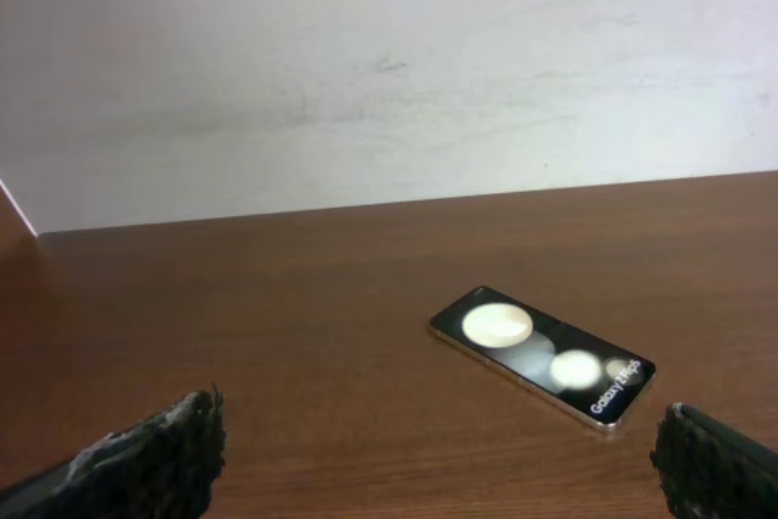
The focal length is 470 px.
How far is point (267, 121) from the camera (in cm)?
56.5
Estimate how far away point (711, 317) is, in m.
0.374
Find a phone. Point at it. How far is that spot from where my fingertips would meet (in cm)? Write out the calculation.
Where the fingertips would meet: pixel (444, 426), depth: about 9.5 cm
Phone: pixel (589, 376), depth: about 32.4 cm
Ahead = object depth - fingertip depth = 32.4 - 9.5 = 22.9 cm
Right of the fingertips: about 9.9 cm
Down from the fingertips: about 4.7 cm
Total distance = sqrt(ahead^2 + right^2 + down^2) = sqrt(22.9^2 + 9.9^2 + 4.7^2) = 25.4 cm
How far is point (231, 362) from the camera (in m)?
0.376
